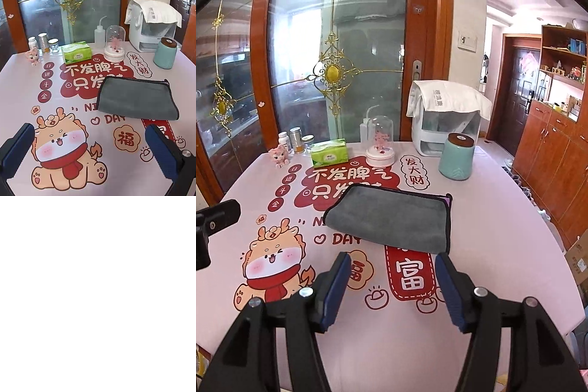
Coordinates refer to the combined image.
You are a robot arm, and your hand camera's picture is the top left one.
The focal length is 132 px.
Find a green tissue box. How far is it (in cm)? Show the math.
Pixel: (76, 52)
Endpoints: (62, 55), (91, 49)
Size in the image = √((91 - 62)² + (55 - 49)²) = 30 px
Physical size ≈ 13.8 cm
Depth = focal length · physical size / size in the image = 132 · 13.8 / 30 = 60.7 cm
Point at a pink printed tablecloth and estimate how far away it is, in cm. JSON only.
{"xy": [8, 100], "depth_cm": 47.9}
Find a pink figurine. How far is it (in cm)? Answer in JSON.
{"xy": [33, 56], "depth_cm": 61.8}
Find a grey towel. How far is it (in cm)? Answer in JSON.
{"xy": [136, 98], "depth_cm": 45.2}
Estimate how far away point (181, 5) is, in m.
1.994
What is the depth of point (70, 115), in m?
0.427
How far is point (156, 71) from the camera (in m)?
0.571
